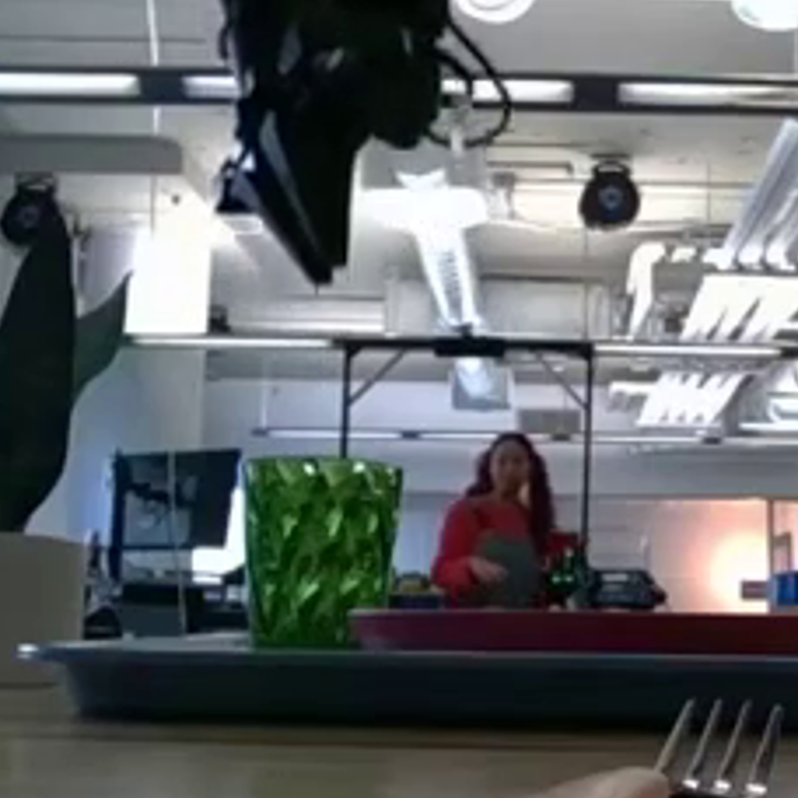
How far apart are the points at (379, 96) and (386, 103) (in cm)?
0.6
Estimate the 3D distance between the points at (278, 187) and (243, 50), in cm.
7.0
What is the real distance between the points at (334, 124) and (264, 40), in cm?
6.0
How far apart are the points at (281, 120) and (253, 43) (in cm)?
5.9
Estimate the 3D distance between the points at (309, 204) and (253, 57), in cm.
8.5
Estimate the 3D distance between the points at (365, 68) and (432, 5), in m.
0.090
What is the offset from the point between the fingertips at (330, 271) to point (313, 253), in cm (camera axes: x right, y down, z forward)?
-1.1, -1.1, 0.8
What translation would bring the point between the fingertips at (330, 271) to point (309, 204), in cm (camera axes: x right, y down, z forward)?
-0.7, -2.9, -2.1
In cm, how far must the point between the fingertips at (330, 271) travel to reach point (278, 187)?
5.8
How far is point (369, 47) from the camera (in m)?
0.534
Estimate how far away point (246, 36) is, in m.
0.592
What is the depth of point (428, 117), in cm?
63.9
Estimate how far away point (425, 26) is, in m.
0.675
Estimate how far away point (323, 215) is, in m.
0.583
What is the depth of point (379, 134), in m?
0.657
